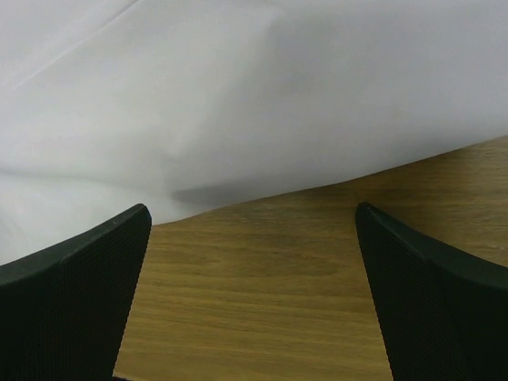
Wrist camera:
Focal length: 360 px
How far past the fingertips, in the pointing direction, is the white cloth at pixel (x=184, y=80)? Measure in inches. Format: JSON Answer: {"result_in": 1.9}
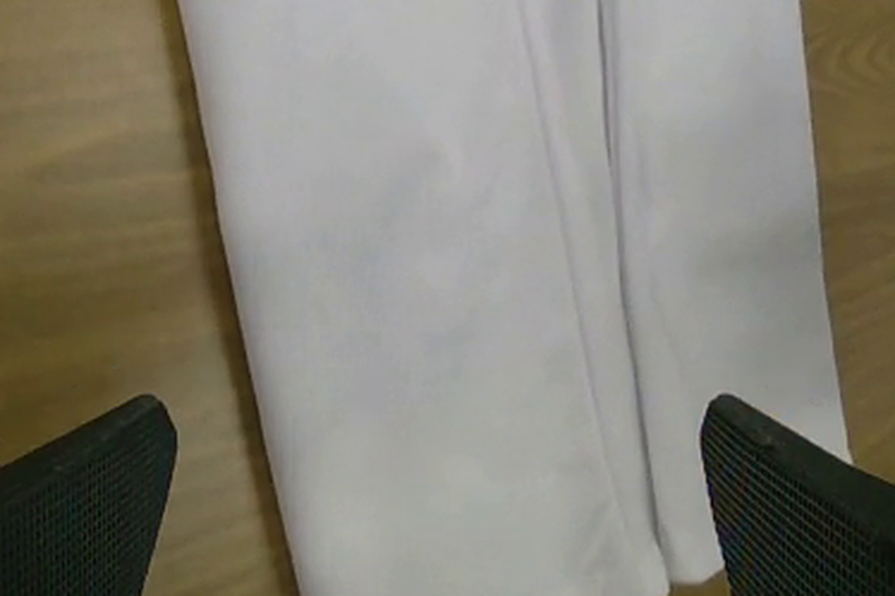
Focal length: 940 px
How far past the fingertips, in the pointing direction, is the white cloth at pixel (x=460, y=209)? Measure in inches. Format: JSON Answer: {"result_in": 4.0}
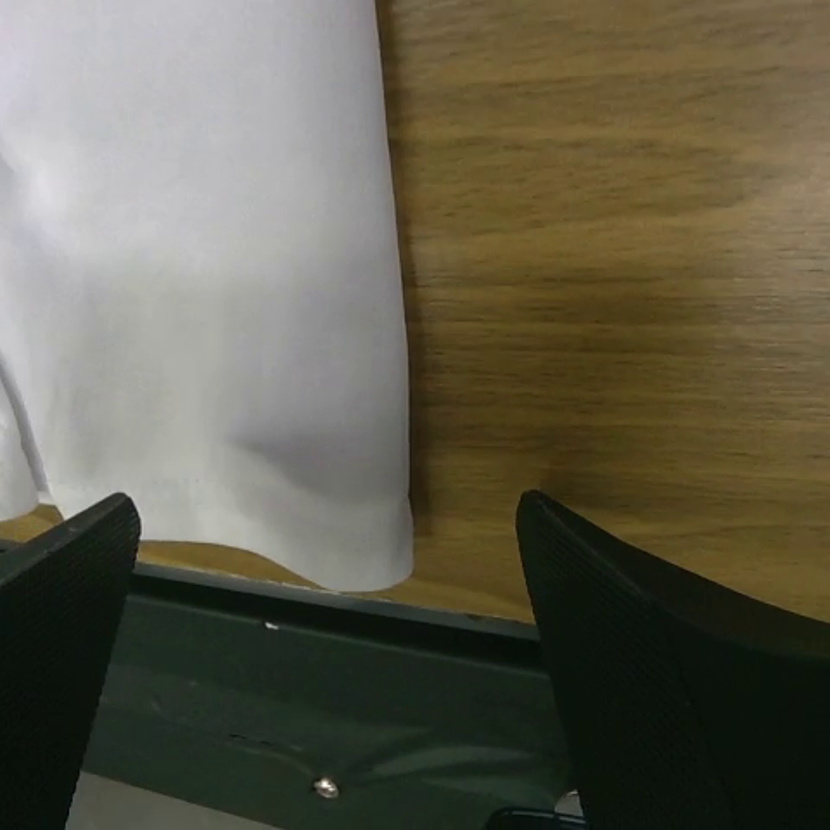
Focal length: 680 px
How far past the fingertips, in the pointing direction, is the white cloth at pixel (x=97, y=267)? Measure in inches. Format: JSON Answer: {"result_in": 1.7}
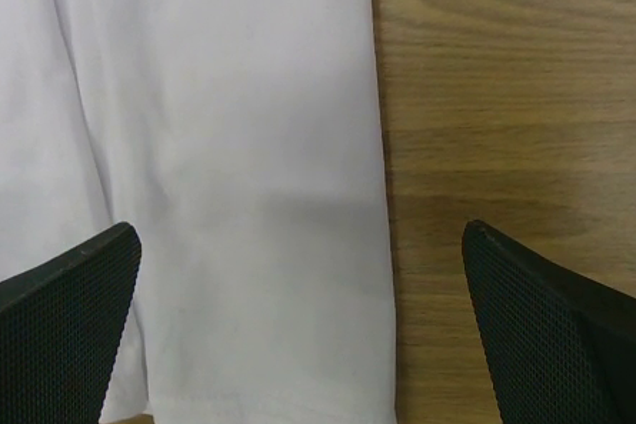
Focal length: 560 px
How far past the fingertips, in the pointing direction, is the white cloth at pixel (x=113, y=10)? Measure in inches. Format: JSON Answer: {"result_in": 3.8}
